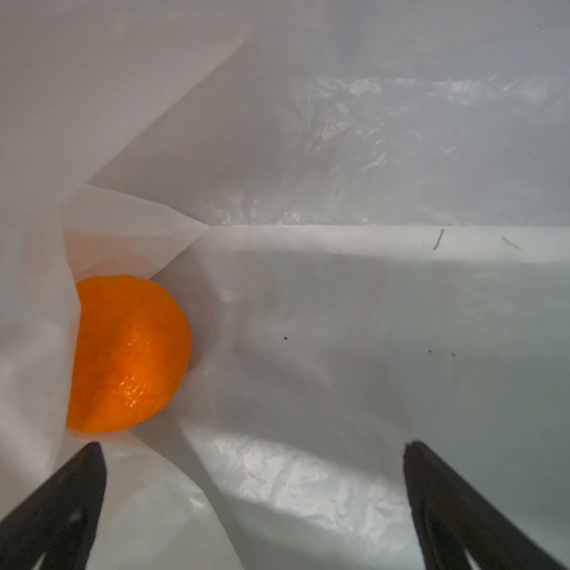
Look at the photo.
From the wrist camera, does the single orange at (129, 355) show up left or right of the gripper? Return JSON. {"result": "left"}
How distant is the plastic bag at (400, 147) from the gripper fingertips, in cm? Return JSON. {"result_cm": 12.9}
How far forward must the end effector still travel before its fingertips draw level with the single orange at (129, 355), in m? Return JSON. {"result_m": 0.048}
